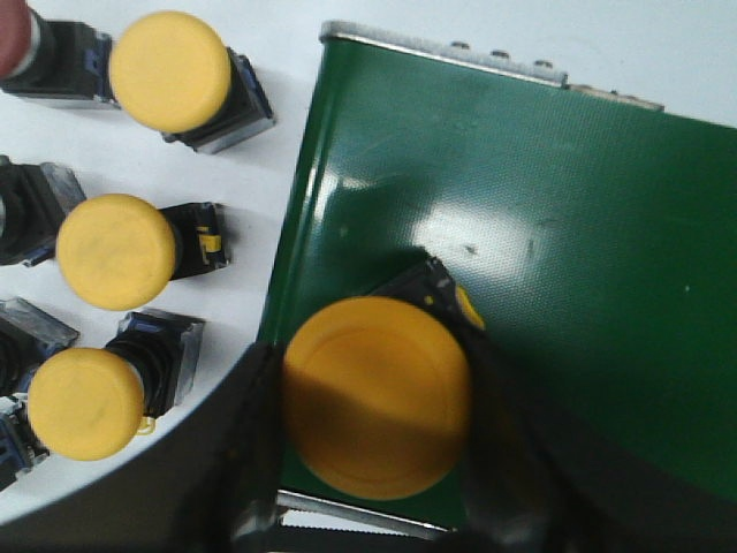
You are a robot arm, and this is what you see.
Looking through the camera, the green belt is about 179mm away.
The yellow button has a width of 36mm.
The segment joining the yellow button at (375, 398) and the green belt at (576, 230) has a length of 104mm.
